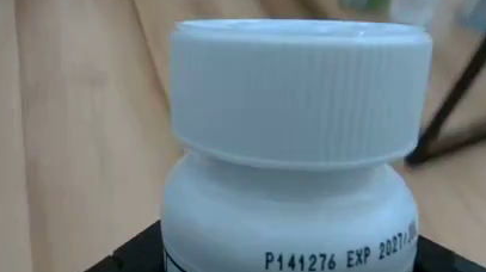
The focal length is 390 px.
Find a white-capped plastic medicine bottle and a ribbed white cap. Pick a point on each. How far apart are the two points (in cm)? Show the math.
White-capped plastic medicine bottle: at (290, 229), depth ~ 6.1 cm
Ribbed white cap: at (297, 92), depth ~ 5.5 cm
Difference in the image plane ~ 2.1 cm
Depth difference = 6.1 - 5.5 = 0.6 cm
Distance = sqrt(difference in the image plane**2 + depth difference**2) = sqrt(2.1**2 + 0.6**2) = 2.2 cm
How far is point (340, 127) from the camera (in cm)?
5.7
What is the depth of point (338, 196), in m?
0.06
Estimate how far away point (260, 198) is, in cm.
6.3
